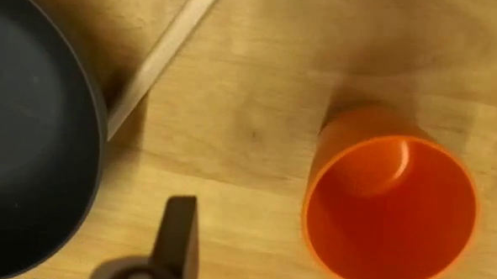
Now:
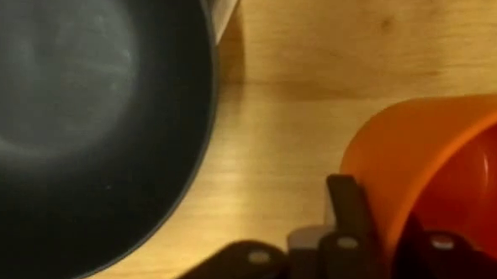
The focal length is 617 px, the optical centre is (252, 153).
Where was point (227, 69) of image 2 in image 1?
[128, 137]
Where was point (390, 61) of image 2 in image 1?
[253, 162]
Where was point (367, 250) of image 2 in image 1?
on the gripper
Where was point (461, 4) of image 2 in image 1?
[313, 135]
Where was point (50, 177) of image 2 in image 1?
out of view
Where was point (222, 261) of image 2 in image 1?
on the gripper
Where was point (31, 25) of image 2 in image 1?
out of view
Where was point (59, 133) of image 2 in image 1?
out of view
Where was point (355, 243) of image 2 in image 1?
on the gripper
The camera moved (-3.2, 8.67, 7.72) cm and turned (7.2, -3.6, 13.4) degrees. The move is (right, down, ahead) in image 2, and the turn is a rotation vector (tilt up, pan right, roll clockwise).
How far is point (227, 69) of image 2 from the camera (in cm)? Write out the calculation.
In image 1: (128, 137)
Lens distortion: small
Corrected for the turn = (128, 137) rotated by (-7.2, 3.6, -13.4) degrees = (176, 238)
Disparity in y = 238 - 69 = 169 px
Pixels from centre = 238 - 153 = 85 px
Depth = (focal length * move down - pixels from centre * move ahead) / disparity = (617 * 8.67 - 85 * 7.72) / 169 = (5349.39 - 656.2) / 169 = 4693.19 / 169 = 27.8 cm
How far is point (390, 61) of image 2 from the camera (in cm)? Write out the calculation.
In image 1: (253, 162)
Lens distortion: small
Corrected for the turn = (253, 162) rotated by (-7.2, 3.6, -13.4) degrees = (303, 234)
Disparity in y = 234 - 61 = 173 px
Pixels from centre = 234 - 153 = 81 px
Depth = (focal length * move down - pixels from centre * move ahead) / disparity = (617 * 8.67 - 81 * 7.72) / 173 = (5349.39 - 625.32) / 173 = 4724.07 / 173 = 27.3 cm
